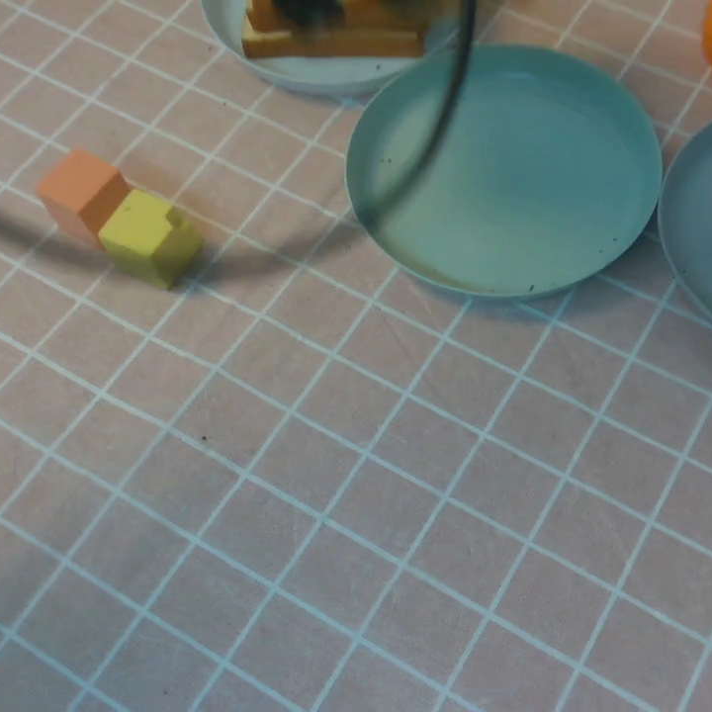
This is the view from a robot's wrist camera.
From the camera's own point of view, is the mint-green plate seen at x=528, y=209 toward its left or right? right
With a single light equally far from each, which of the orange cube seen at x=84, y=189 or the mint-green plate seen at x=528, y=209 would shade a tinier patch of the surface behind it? the orange cube
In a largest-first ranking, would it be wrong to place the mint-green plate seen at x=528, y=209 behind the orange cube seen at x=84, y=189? yes
